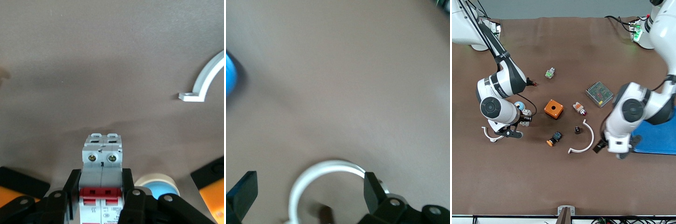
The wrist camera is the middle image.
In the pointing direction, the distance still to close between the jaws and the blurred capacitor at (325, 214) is 6 inches.
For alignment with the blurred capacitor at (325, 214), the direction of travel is right.
